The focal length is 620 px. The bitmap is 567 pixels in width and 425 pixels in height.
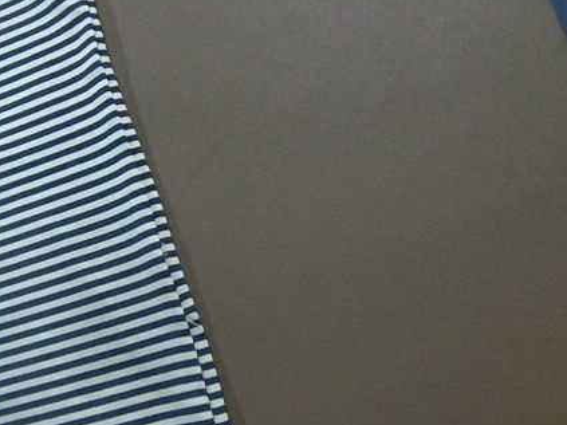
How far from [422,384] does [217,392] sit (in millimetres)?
85

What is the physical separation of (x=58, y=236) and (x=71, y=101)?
2.52 inches

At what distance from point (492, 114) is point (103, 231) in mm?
176

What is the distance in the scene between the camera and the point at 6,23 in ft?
1.002

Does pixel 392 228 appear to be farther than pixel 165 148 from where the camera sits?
No

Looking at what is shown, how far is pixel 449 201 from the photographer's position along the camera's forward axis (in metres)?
0.250

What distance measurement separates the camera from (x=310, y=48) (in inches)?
10.61

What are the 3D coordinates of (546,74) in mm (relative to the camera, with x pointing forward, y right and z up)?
(245, 104, 55)

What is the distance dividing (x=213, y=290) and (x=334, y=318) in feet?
0.178

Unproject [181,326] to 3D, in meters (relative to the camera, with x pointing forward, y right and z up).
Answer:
(0.266, -0.044, -0.049)

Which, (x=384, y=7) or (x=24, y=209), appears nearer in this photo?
(x=384, y=7)

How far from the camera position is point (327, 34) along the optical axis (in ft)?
0.880

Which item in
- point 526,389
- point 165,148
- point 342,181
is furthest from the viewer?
point 165,148

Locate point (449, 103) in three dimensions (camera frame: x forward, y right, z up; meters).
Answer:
(0.253, 0.068, 0.044)

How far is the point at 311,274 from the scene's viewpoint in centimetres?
26.0

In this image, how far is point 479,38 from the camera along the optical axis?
253 mm

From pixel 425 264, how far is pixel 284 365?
0.072 meters

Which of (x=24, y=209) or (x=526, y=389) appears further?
(x=24, y=209)

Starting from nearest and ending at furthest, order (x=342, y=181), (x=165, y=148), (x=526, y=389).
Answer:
(x=526, y=389)
(x=342, y=181)
(x=165, y=148)

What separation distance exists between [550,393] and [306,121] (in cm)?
14.5

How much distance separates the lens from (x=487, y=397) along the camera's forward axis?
0.781ft

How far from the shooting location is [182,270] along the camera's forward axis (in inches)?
10.77

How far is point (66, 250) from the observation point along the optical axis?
28.6cm
